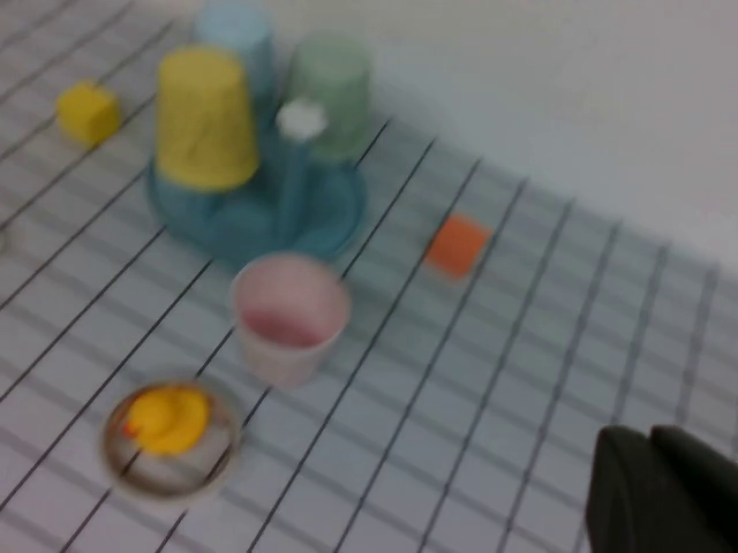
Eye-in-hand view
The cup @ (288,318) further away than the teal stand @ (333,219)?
no

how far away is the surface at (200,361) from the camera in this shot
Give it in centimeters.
Roughly 49.4cm from the viewpoint.

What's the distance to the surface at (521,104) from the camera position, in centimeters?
It's 60.6cm away.

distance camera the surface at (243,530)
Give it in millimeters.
The depth is 438mm.

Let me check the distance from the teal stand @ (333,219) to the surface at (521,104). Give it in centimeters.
Around 19.2cm, point to point.

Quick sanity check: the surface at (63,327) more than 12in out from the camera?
yes

